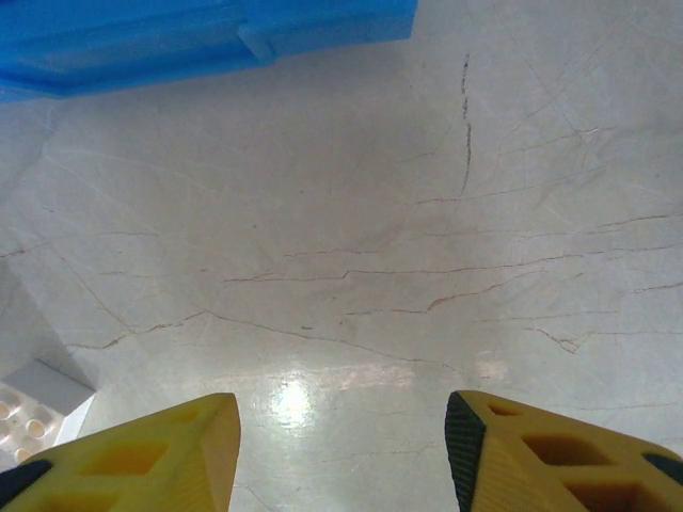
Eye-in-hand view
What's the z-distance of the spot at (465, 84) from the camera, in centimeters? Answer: 14.2 centimeters
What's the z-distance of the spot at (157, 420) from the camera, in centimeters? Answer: 7.7 centimeters
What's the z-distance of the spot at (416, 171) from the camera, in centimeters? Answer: 15.1 centimeters
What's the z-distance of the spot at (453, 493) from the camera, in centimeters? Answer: 18.0 centimeters
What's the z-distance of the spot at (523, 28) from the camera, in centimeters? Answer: 13.6 centimeters
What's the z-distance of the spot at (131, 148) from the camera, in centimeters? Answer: 16.0 centimeters
